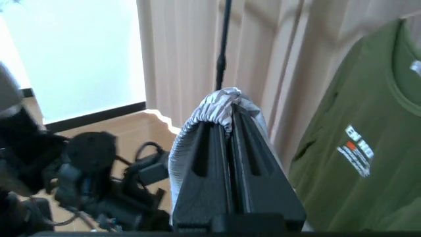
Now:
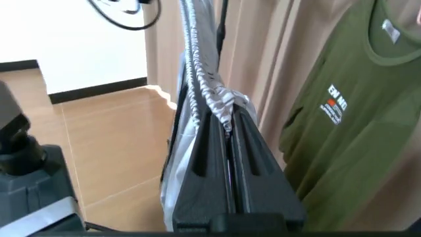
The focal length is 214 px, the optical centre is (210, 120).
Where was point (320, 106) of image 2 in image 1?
[337, 148]
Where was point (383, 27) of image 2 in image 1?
[413, 68]
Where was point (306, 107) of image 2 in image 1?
[319, 142]
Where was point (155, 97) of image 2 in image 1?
[155, 121]
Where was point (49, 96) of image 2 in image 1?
[46, 126]
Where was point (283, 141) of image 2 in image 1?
[294, 176]
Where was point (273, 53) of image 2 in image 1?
[277, 82]
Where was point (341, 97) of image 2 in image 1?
[363, 142]
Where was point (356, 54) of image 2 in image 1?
[379, 96]
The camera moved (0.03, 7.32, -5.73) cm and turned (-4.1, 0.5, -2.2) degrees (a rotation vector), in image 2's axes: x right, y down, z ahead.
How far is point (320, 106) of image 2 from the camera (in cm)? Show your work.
Same point in image 1: (337, 148)
Lens distortion: small
Corrected for the turn = (337, 148) rotated by (4.1, -0.5, 2.2) degrees = (333, 137)
Shift in y = 137 - 106 = 31 px
Pixels from centre = 137 - 120 = 17 px
Depth = (focal length * move down - pixels from centre * move ahead) / shift = (214 * 7.32 - 17 * (-5.73)) / 31 = (1566.48 - (-97.41)) / 31 = 1663.89 / 31 = 53.7 cm
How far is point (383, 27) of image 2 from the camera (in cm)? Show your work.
Same point in image 1: (413, 68)
Lens distortion: small
Corrected for the turn = (413, 68) rotated by (4.1, -0.5, 2.2) degrees = (415, 60)
Shift in y = 60 - 27 = 33 px
Pixels from centre = 60 - 120 = -60 px
Depth = (focal length * move down - pixels from centre * move ahead) / shift = (214 * 7.32 - (-60) * (-5.73)) / 33 = (1566.48 - 343.8) / 33 = 1222.68 / 33 = 37.1 cm
